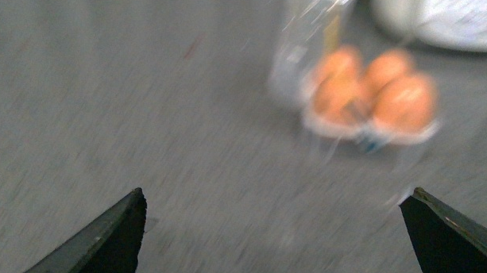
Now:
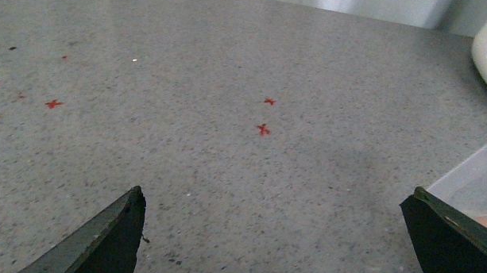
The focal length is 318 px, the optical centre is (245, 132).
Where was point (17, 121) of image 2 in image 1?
out of view
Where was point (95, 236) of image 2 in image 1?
on the gripper
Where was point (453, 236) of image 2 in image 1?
on the gripper
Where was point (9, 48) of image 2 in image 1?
out of view
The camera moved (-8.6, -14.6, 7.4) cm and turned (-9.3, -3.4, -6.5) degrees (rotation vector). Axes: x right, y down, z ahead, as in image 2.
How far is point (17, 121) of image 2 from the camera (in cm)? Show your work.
Same point in image 1: out of view, so can't triangulate
Depth ≈ 29.2 cm
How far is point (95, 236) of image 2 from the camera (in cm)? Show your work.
Same point in image 1: it moves with the camera, so can't triangulate
Depth ≈ 7.4 cm
